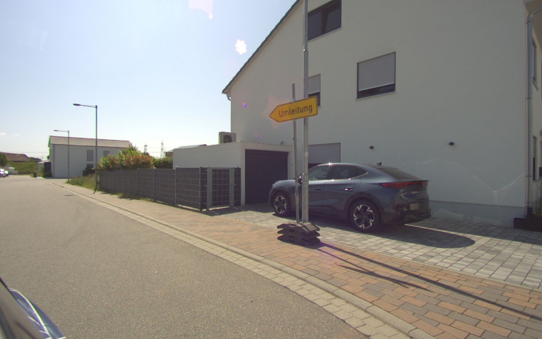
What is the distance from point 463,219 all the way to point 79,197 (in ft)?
62.6

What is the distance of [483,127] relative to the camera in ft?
26.4

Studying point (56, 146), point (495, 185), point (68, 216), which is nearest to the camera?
point (495, 185)

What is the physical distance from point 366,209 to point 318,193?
1.34m

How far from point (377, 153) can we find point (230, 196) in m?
5.43

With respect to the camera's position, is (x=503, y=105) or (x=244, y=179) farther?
(x=244, y=179)

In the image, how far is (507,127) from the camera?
766cm

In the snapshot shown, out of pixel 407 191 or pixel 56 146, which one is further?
pixel 56 146

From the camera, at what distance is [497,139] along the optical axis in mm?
7794

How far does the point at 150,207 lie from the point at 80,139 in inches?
2360

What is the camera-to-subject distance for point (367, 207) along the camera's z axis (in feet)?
22.5

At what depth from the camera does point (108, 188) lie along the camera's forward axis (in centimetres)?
2036

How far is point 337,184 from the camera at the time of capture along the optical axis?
283 inches

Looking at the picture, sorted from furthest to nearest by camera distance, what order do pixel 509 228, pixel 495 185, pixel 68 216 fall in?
pixel 68 216 → pixel 495 185 → pixel 509 228

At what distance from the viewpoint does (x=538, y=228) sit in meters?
7.01

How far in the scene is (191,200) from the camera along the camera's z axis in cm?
1046

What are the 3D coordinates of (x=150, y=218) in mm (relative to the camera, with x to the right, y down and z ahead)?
(-3632, 1434, 8785)

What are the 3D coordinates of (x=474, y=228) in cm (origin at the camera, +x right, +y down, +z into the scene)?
(497, 141, 720)

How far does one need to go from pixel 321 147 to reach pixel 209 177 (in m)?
4.79

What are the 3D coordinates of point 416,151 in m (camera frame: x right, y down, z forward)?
(4.62, -0.55, 9.31)

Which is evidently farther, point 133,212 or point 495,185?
point 133,212

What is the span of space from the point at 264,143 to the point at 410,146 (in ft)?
17.4

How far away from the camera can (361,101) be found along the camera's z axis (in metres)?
10.7
